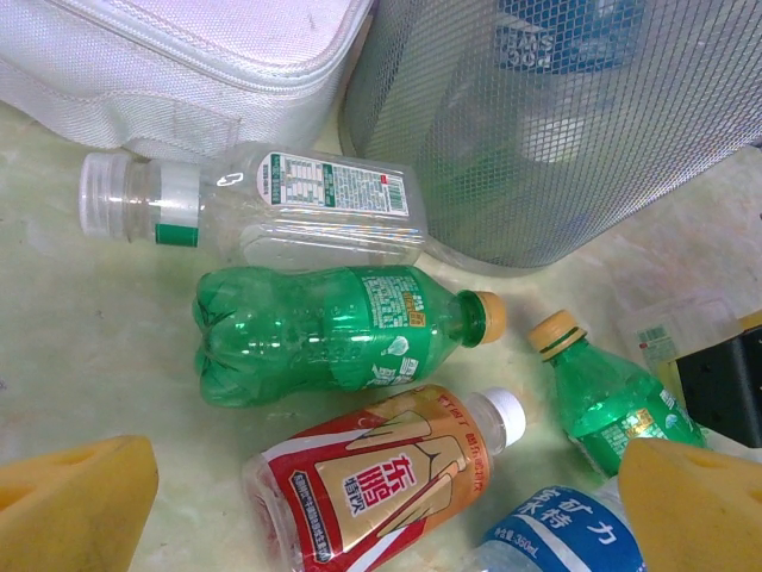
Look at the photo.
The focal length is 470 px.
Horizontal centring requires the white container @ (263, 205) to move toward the right.
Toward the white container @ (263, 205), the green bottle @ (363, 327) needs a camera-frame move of 5 centimetres to the left, 6 centimetres up and 1 centimetre forward.
